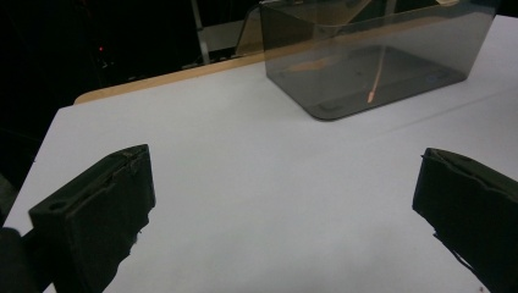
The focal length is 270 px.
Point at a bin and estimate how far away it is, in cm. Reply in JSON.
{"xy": [372, 67], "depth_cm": 26.0}
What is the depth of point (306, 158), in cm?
24.0
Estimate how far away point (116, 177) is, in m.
0.072
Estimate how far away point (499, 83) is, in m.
0.316
